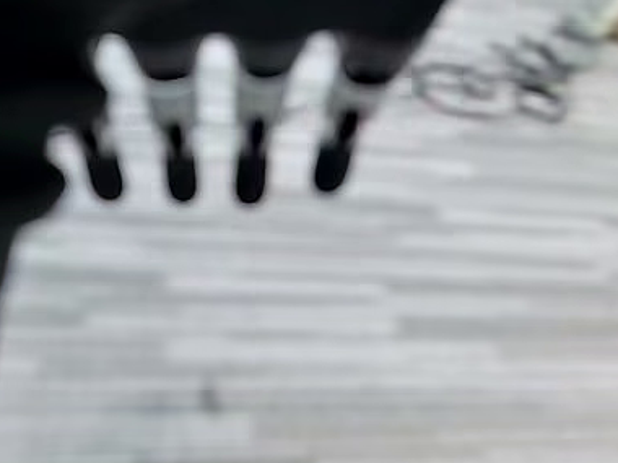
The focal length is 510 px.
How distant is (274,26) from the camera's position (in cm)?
9.2

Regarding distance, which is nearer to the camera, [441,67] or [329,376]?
[329,376]

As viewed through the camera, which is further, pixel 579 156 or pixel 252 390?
pixel 579 156

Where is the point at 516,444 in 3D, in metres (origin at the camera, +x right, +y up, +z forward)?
(0.274, -0.286, 0.707)

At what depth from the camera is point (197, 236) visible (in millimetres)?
806

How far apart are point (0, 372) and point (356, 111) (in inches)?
24.69

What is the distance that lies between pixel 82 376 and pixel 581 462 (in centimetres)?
66.5

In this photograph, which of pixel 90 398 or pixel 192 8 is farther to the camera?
pixel 90 398

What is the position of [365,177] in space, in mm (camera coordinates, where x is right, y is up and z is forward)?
(103, 98, 1004)

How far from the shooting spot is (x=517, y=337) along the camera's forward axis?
838 millimetres

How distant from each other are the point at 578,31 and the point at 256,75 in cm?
174.5

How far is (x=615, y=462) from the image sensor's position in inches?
28.76

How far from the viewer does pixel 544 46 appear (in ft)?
4.967

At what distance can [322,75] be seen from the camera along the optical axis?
3.967 feet

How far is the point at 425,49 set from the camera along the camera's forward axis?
4.507 ft

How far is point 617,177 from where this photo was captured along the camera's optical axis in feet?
3.958

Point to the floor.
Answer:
(418,406)

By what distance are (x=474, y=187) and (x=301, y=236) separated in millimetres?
392
